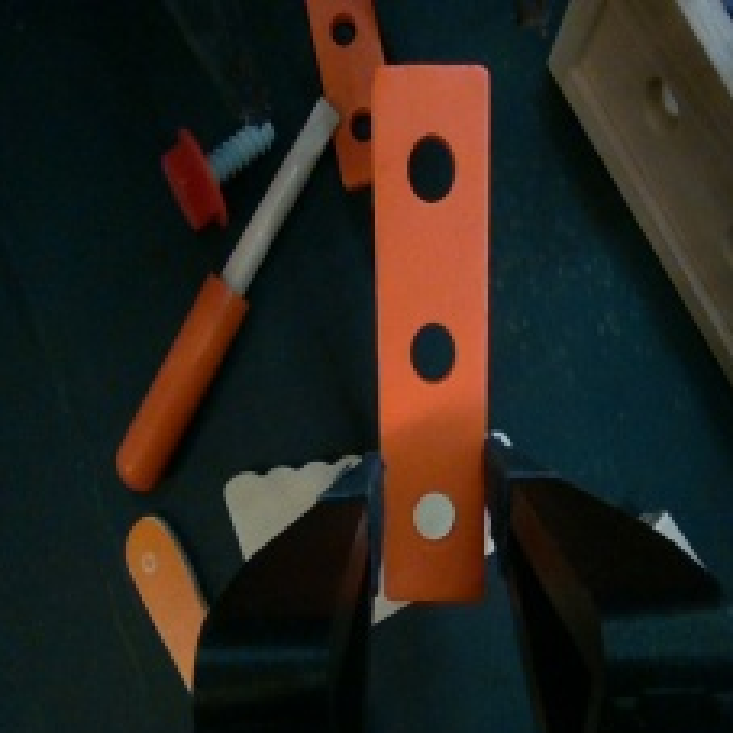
[INFO] the orange strip at 431,259 width: 2.8cm
